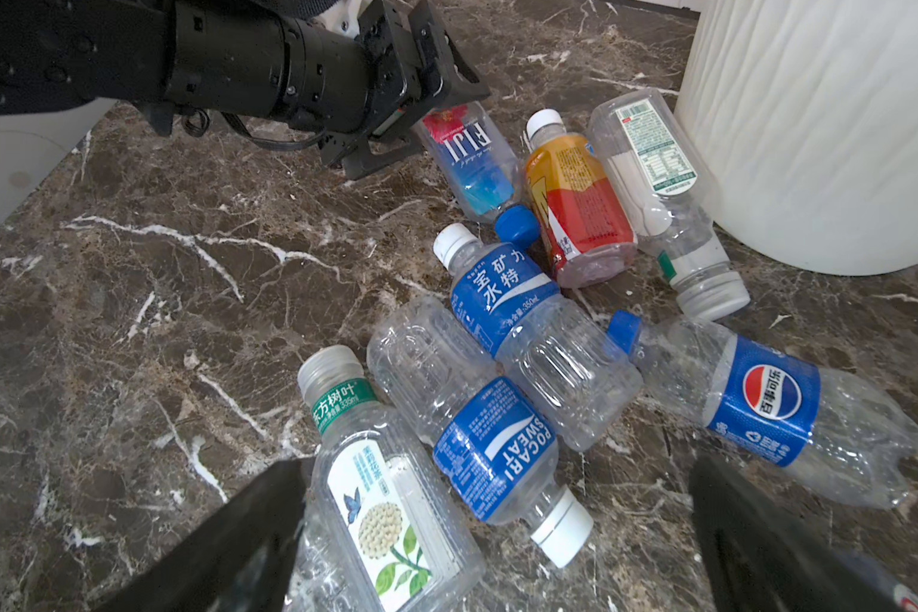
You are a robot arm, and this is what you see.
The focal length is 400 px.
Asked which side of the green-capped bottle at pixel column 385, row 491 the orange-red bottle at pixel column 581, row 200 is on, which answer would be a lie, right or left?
Left
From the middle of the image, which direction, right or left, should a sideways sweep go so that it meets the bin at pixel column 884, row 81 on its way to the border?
Right
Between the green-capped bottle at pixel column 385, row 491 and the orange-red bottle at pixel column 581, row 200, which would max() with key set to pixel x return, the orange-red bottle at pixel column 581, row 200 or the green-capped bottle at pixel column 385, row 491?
The orange-red bottle
